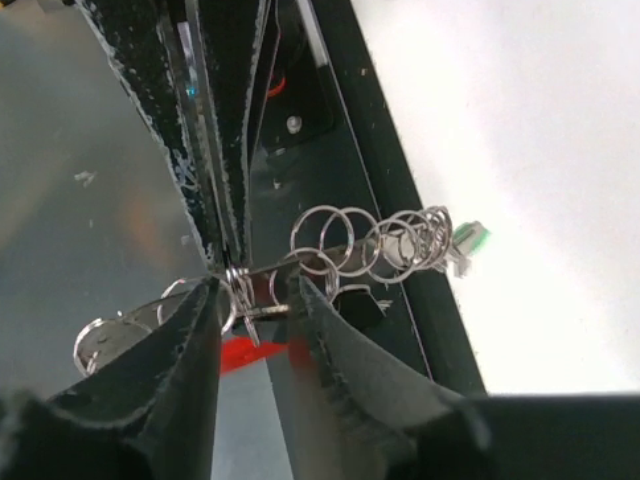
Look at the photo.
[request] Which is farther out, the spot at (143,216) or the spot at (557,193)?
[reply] spot at (143,216)
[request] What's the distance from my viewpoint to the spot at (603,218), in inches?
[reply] 17.5
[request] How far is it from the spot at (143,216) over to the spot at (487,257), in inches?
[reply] 12.5
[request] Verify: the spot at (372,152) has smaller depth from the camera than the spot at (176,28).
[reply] No.
